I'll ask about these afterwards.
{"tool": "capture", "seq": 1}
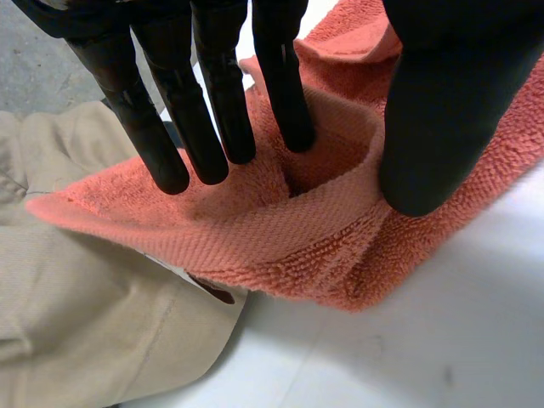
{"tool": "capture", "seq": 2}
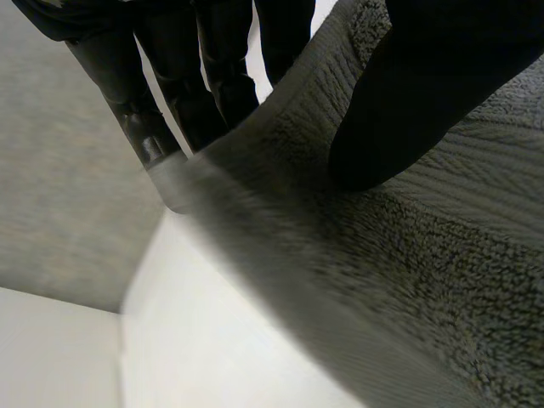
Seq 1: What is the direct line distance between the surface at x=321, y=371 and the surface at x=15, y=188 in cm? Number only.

23.4

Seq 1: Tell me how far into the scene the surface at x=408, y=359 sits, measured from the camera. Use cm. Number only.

11.5

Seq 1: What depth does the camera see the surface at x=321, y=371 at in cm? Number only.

13.5

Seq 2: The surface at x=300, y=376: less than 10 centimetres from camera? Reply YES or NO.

NO

